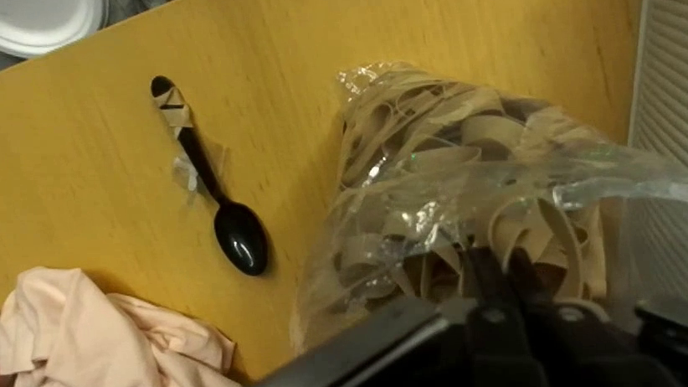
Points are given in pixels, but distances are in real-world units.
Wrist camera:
- Distance from point (136, 243) to point (500, 13)?
- 32.3 centimeters
- Distance from point (293, 188) to point (152, 86)?
- 12.0 centimeters
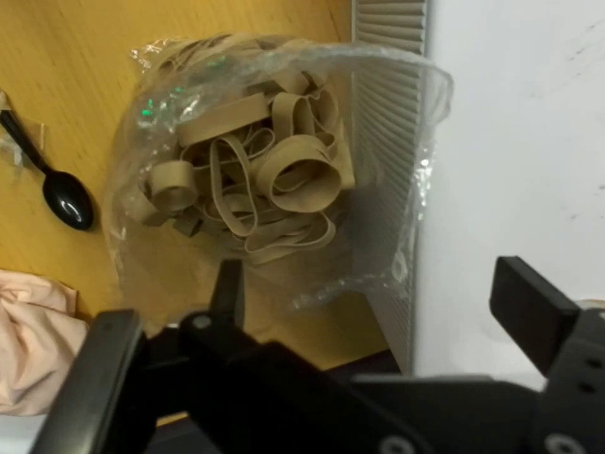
- Distance from point (189, 227) to point (435, 201)?
- 15.2 centimeters
- Distance from point (433, 400) to point (491, 267)?
- 21.9 centimeters
